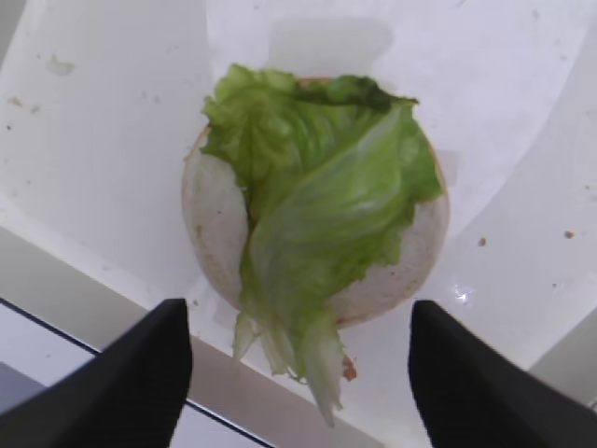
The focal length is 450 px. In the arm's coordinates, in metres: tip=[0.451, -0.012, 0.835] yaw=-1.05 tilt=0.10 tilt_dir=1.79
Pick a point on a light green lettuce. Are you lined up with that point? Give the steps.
Light green lettuce: pixel (317, 216)
Spot straight below the gripper: (307, 289)
Gap right in the image ≈ 0.002 m
Gap up in the image ≈ 0.026 m
Image right, in the arm's axes = (cos(yaw), sin(yaw)) = (cos(-1.05), sin(-1.05)) = (0.498, -0.867)
Image up, in the arm's axes = (-sin(yaw), cos(yaw)) = (0.867, 0.498)
Move = gap right × image right + gap up × image up = 0.002 × (0.498, -0.867) + 0.026 × (0.867, 0.498) = (0.024, 0.011) m
New position = tip + move = (0.451, -0.012) + (0.024, 0.011) = (0.475, -0.001) m
Length of the move = √(0.024² + 0.011²) = 0.026 m
Lined up (within 0.02 m)? 0.026 ≥ 0.02, so no
